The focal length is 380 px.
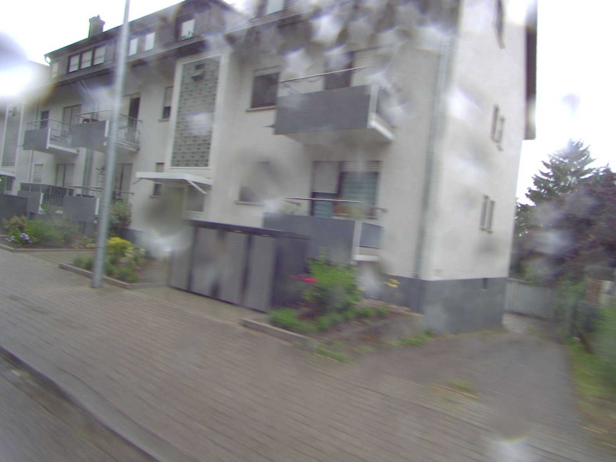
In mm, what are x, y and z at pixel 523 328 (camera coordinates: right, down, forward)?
(10257, 4472, 17444)

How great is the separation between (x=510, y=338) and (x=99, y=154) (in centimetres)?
1836

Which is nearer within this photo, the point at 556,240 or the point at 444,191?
the point at 444,191

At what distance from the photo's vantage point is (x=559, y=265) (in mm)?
19340

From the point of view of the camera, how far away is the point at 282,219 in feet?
30.0

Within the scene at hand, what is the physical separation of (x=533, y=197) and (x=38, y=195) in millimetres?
43816

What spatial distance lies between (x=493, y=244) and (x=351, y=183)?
270 inches

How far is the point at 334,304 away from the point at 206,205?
7.04m

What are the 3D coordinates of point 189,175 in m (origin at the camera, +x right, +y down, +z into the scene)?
(-3.83, -1.72, 12.60)

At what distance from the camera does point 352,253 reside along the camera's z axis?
7.98 meters

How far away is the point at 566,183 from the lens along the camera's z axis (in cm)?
3883

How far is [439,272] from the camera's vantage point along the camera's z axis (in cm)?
878

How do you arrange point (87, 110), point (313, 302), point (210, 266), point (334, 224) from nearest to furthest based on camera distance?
point (313, 302) → point (210, 266) → point (334, 224) → point (87, 110)

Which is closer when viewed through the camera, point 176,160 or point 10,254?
point 10,254

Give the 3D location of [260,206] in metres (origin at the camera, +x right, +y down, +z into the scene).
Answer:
(-1.42, -0.69, 11.46)

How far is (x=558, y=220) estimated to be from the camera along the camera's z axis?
1911cm

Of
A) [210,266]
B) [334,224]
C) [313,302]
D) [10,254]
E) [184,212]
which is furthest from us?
[184,212]

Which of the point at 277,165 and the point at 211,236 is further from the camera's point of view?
the point at 277,165

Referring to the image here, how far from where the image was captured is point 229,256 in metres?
6.88

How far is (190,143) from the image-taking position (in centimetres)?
1273

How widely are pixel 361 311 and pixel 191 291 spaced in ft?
10.7

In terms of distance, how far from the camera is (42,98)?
2183 cm

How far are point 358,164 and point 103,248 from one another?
5929 mm
